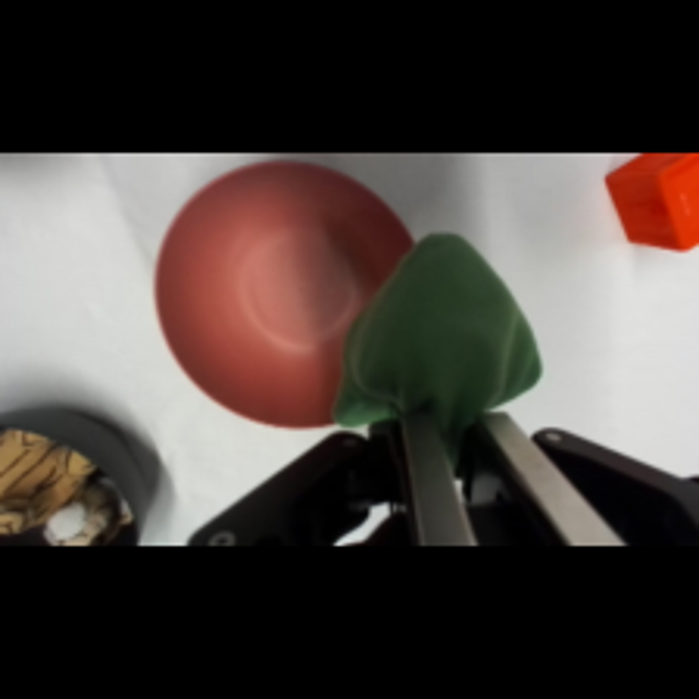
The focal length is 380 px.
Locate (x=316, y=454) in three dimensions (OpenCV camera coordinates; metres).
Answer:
(-0.009, 0.027, 0.103)

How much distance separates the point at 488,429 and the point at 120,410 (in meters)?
0.33

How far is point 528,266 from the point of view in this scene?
0.958 ft

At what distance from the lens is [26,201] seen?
0.886 ft

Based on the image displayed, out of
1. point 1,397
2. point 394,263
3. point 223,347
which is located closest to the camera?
point 394,263

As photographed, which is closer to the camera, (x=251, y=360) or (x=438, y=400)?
(x=438, y=400)

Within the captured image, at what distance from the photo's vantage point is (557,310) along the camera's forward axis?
12.01 inches

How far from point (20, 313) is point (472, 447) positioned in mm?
357

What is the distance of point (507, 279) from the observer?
0.969 ft

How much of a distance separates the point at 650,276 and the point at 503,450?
29.3cm

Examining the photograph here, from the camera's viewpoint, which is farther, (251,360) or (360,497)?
(251,360)

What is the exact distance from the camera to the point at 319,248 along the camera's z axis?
0.28 metres

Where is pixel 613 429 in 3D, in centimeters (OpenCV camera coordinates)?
(24.1, 6.9, 34.6)

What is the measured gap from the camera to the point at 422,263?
135 millimetres

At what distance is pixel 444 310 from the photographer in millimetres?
128

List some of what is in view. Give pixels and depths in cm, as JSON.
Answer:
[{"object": "pink bowl", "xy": [279, 291], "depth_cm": 29.1}, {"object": "green triangle", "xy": [441, 335], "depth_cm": 12.6}]

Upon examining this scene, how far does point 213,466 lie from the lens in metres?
0.35

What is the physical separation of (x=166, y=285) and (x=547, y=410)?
32.3cm
